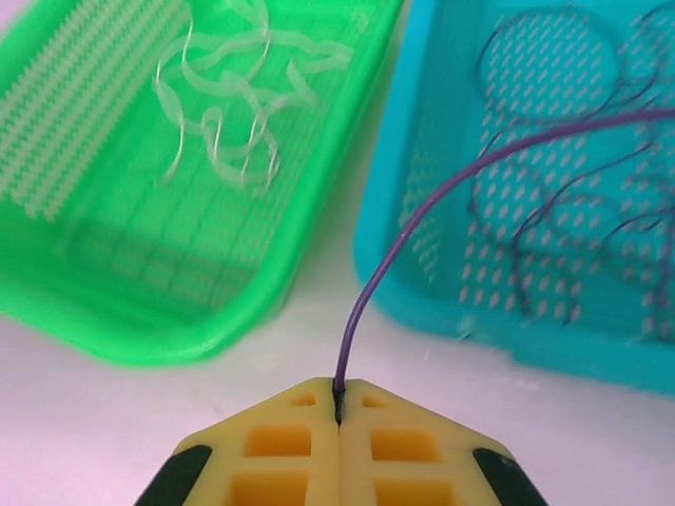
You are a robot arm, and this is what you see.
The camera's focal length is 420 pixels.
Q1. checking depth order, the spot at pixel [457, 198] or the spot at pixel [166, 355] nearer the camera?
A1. the spot at pixel [166, 355]

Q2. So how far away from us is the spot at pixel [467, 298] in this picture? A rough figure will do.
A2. 25 centimetres

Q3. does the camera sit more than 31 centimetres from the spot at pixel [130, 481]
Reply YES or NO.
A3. NO

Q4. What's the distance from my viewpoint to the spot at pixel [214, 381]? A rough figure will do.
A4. 26 centimetres

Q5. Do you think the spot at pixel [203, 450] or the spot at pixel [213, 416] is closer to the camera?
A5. the spot at pixel [203, 450]

